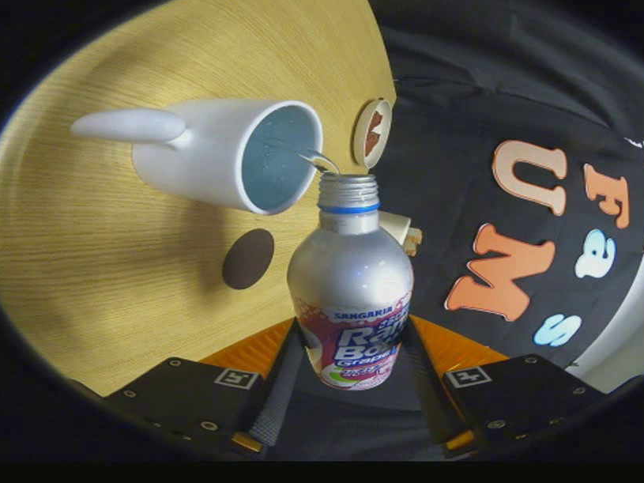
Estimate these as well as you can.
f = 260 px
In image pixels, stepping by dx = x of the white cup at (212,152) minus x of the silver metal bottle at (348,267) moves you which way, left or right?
Left.
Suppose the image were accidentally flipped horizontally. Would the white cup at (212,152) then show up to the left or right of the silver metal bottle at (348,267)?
Right.
